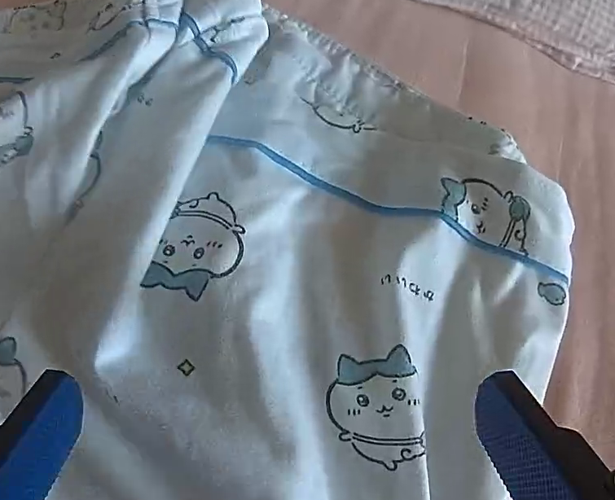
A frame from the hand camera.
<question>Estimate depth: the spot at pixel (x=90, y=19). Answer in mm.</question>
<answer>216 millimeters</answer>
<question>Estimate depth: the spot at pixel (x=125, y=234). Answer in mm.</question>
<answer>167 millimeters</answer>
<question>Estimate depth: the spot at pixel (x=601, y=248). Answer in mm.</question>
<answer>197 millimeters</answer>
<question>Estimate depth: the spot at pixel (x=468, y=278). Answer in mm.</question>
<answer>177 millimeters</answer>
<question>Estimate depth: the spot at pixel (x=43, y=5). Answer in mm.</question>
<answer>219 millimeters</answer>
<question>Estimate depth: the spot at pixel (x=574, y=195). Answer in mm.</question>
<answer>209 millimeters</answer>
